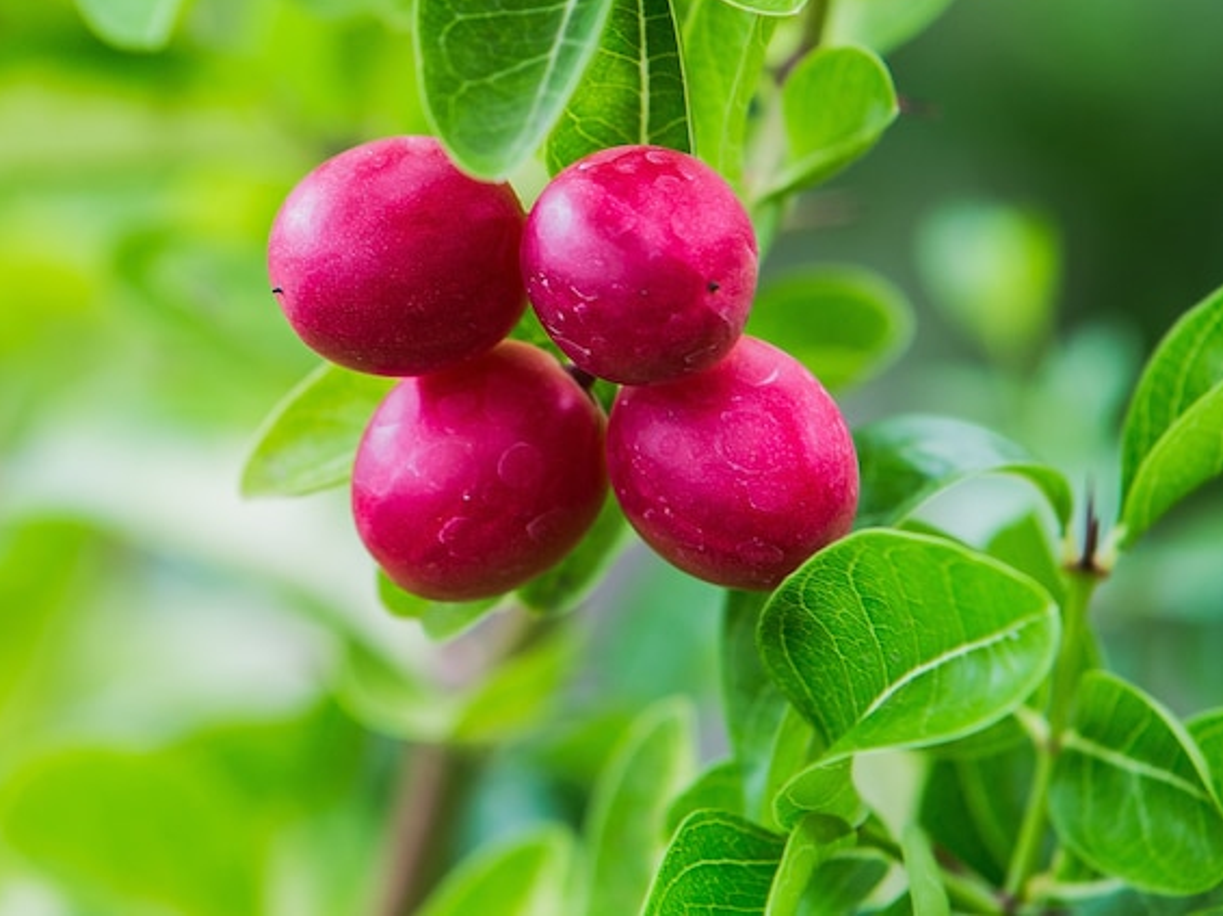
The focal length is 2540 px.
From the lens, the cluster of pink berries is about 203 mm away.
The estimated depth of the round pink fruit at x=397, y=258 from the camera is 195 mm.
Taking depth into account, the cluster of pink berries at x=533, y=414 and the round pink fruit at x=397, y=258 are 18 mm apart.
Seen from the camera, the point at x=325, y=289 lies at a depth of 196 mm.
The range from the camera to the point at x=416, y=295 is 194 mm.
